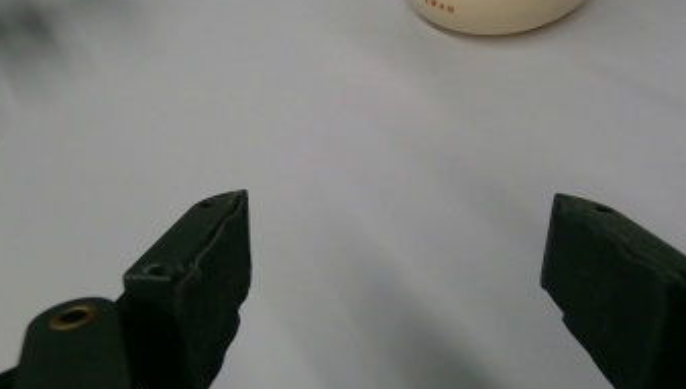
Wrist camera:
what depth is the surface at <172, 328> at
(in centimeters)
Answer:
6.8 centimetres
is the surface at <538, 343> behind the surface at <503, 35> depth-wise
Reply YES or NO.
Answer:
NO
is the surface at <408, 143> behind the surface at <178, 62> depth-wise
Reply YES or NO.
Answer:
NO
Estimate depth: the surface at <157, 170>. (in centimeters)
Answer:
21.9 centimetres
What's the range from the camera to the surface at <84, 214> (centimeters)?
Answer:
21.4 centimetres
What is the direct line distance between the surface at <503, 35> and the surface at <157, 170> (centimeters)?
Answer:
18.3 centimetres
